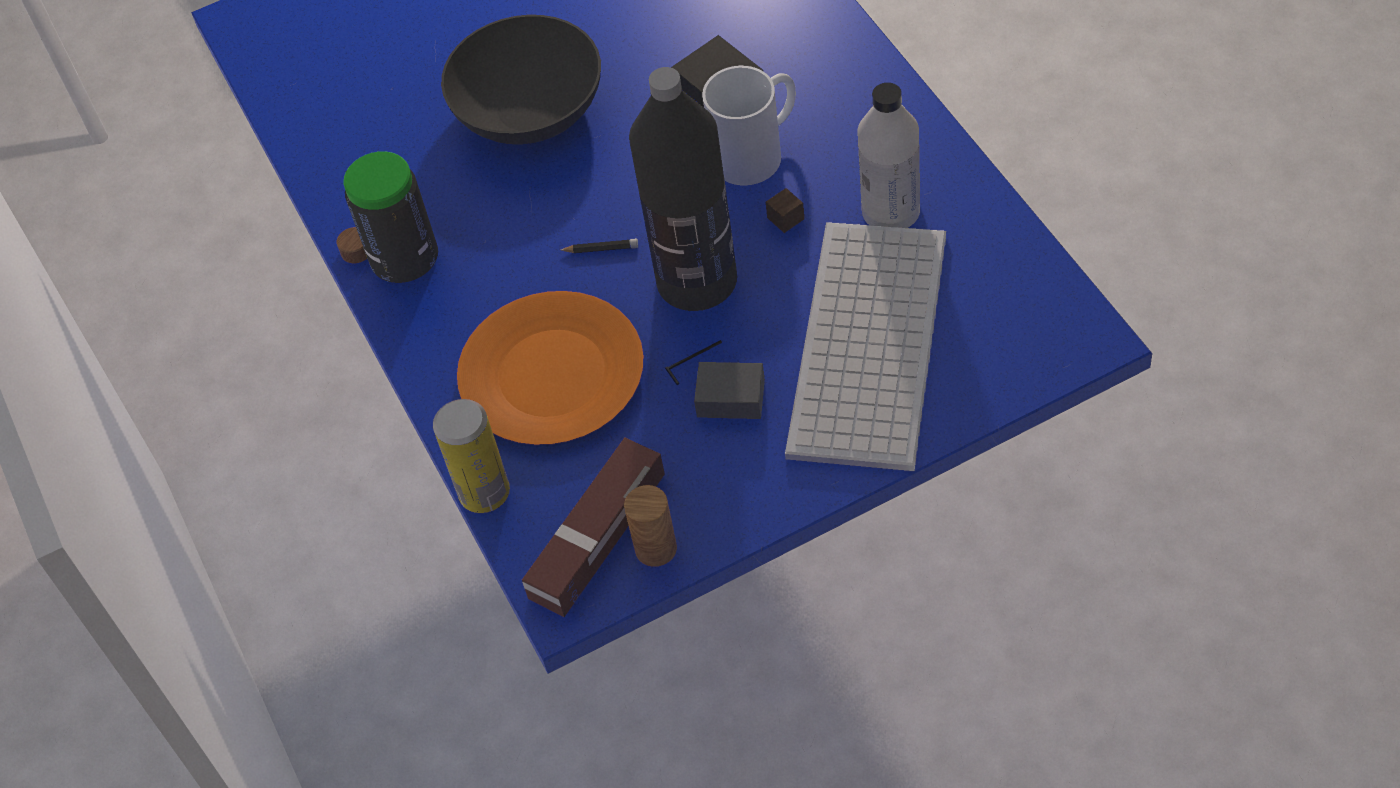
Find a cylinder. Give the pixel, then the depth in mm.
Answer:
[650,525], 1961 mm

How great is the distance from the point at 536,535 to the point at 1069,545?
1112mm

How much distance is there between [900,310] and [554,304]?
1.211ft

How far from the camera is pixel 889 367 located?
2113mm

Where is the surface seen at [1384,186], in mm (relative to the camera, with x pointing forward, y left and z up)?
(3240, -1075, 326)

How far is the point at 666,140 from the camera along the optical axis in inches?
78.66

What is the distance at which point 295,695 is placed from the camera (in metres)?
2.915

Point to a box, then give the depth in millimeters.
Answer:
(591, 528), 2011 millimeters

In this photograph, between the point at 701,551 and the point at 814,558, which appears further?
the point at 814,558

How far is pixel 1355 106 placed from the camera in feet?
10.955

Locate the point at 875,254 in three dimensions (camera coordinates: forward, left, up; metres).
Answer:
(2.198, -0.187, 0.149)

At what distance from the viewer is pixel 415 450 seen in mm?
3135

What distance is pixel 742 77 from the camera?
226.0 cm

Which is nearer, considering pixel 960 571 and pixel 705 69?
pixel 705 69

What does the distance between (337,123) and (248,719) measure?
71.9 cm

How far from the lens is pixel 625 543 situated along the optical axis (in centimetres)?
204.4

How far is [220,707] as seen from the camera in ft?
7.125

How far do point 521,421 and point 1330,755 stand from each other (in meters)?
1.251

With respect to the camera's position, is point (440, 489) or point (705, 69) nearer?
point (705, 69)
